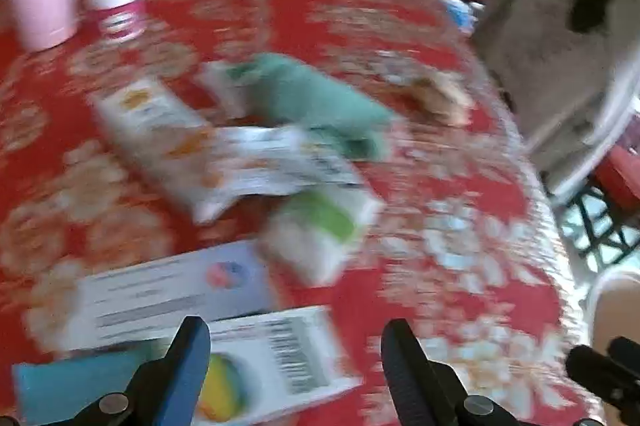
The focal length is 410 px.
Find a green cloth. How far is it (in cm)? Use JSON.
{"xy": [283, 88], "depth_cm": 27.9}
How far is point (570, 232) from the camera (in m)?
1.378
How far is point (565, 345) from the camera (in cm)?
26.3
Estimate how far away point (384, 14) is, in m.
0.468
